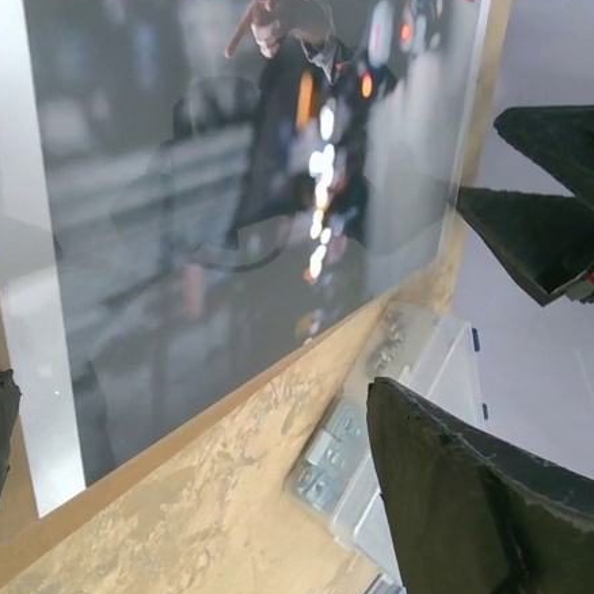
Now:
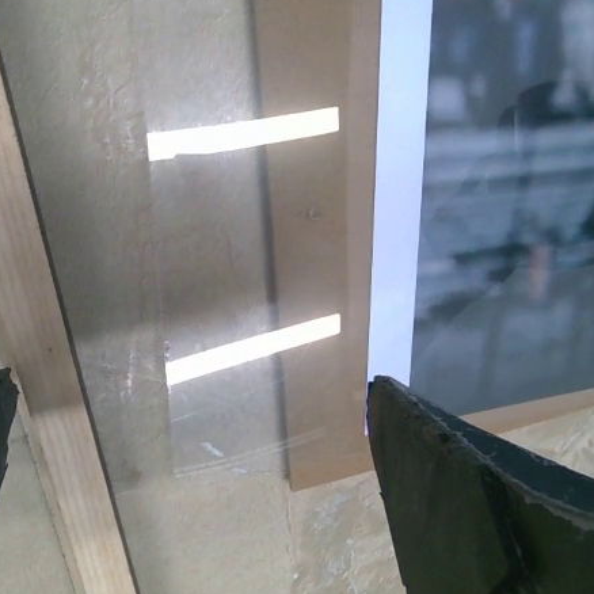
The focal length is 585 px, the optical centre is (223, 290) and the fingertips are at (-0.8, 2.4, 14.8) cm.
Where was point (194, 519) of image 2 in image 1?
out of view
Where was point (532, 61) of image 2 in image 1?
[156, 72]
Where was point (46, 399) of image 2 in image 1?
out of view
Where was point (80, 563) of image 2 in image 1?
out of view
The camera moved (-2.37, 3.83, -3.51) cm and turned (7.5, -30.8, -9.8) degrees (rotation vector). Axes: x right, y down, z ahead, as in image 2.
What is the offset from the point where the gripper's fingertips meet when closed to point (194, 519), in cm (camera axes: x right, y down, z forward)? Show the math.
In image 1: out of view, so can't triangulate
Estimated depth ≈ 20.3 cm
Right of the camera = (x - centre x) * depth / focal length = (194 - 223) * 20.3 / 585 = -1.0 cm
Down from the camera = (y - centre y) * depth / focal length = (519 - 290) * 20.3 / 585 = 7.9 cm
From the fingertips = (right, down, depth) - fingertips = (-1.0, 7.9, 20.3) - (-0.8, 2.4, 14.8) = (-0.2, 5.5, 5.5) cm
Is that point where the fingertips would close? no
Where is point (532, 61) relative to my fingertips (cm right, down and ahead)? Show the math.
In image 1: (156, 72)
Lens distortion: small
Without the rotation = (156, 72) rotated by (-7.5, 30.8, 9.8) degrees = (518, 159)
Disparity in y = 159 - 61 = 98 px
Pixels from centre = 159 - 290 = -131 px
Depth = (focal length * move down - pixels from centre * move ahead) / disparity = (585 * 3.83 - (-131) * (-3.51)) / 98 = (2240.55 - 459.81) / 98 = 1780.74 / 98 = 18.2 cm
Right of the camera = (x - centre x) * depth / focal length = (532 - 223) * 18.2 / 585 = 9.6 cm
Down from the camera = (y - centre y) * depth / focal length = (61 - 290) * 18.2 / 585 = -7.1 cm
From the fingertips = (right, down, depth) - fingertips = (9.6, -7.1, 18.2) - (-0.8, 2.4, 14.8) = (10.4, -9.5, 3.4) cm
Is that point where the fingertips would close? no
